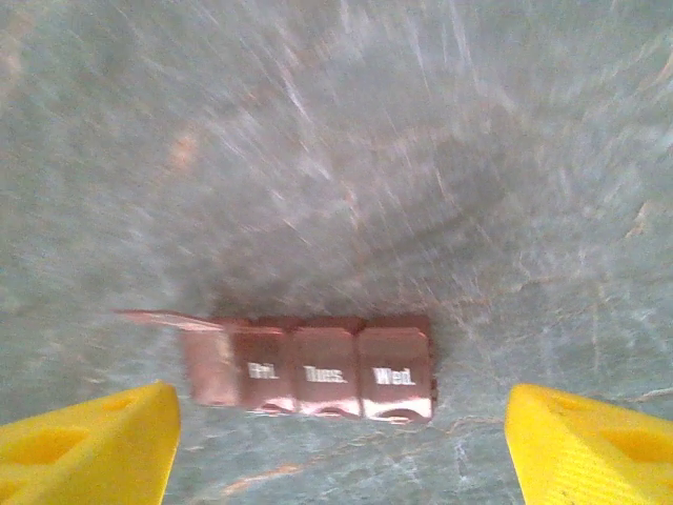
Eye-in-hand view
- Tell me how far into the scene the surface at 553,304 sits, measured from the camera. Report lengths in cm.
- 16.1 centimetres
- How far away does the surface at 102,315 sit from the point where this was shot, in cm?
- 22.8 centimetres
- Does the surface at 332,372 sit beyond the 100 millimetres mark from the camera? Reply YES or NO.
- YES
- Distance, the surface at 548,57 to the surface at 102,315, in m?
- 0.247 metres
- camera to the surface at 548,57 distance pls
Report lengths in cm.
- 14.6 centimetres
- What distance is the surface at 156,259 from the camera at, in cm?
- 21.1 centimetres
